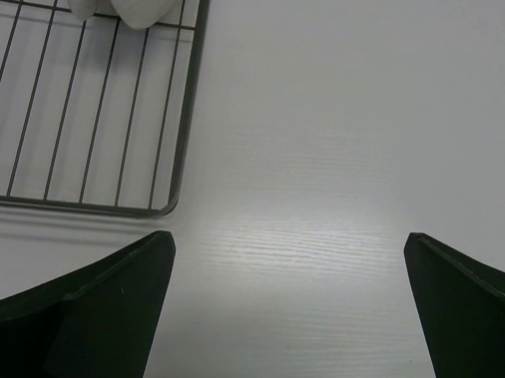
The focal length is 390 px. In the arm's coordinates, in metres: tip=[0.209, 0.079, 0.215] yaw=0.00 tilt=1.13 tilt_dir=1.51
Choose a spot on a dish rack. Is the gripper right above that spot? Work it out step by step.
Dish rack: pixel (80, 106)
Where the gripper would land: (257, 274)
Error right in the image ≈ -0.175 m
Error up in the image ≈ 0.158 m
Image right, in the arm's axes = (cos(yaw), sin(yaw)) = (cos(0.00), sin(0.00)) = (1.000, 0.000)
Image up, in the arm's axes = (-sin(yaw), cos(yaw)) = (0.000, 1.000)
Move = error right * image right + error up * image up = -0.175 * (1.000, 0.000) + 0.158 * (0.000, 1.000) = (-0.175, 0.158) m
Goal = tip + move = (0.209, 0.079) + (-0.175, 0.158) = (0.034, 0.237) m
Distance to move = sqrt((-0.175)^2 + 0.158^2) = 0.236 m
Lined up (within 0.02 m)? 0.236 >= 0.02, so no
